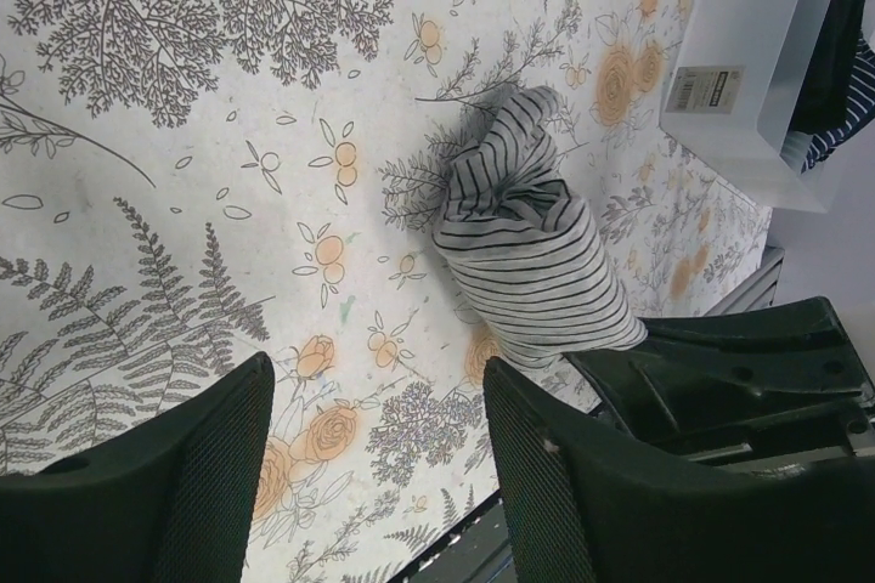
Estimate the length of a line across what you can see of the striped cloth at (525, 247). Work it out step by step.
Actual size ~ 10.3 cm
Opposite edges: (484, 138), (564, 351)
Size in pixels = sqrt((564 - 484)**2 + (351 - 138)**2) = 228 px
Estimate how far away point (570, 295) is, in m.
0.220
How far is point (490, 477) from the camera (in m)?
0.328
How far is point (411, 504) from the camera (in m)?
0.282
